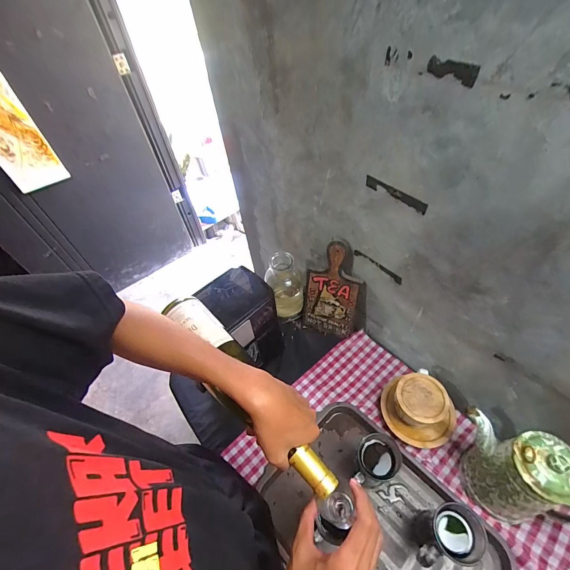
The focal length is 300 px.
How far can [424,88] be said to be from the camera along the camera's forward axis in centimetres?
39.8

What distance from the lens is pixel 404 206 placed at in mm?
524

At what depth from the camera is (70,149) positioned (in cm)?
132.0

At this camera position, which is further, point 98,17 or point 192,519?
point 98,17

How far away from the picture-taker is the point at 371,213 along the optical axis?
0.596 m

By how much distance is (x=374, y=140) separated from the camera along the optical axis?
50.0 cm

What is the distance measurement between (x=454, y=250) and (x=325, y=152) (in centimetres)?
29.4

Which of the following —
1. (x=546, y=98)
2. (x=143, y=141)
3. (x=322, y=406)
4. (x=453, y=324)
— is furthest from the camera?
(x=143, y=141)

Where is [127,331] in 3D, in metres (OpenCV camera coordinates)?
(-0.188, 0.056, 0.365)

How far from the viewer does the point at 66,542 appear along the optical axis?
7.06 inches

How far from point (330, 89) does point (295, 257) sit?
47.6cm

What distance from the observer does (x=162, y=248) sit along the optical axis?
1987 mm

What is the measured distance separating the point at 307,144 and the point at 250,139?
0.187 m

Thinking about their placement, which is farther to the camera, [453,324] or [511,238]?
[453,324]

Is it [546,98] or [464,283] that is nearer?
[546,98]

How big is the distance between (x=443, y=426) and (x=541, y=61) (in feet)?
2.097

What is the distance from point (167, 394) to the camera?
1.531 m

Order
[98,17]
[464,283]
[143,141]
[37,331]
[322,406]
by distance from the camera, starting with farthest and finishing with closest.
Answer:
[143,141] > [98,17] > [322,406] > [464,283] > [37,331]

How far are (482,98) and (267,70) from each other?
1.288 ft

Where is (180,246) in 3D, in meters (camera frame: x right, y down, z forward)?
(-0.707, -0.263, 2.062)

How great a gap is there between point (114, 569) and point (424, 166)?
54.5cm

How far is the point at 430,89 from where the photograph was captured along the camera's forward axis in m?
0.393

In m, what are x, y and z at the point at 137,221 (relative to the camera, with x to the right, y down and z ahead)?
(-0.856, -0.370, 1.770)
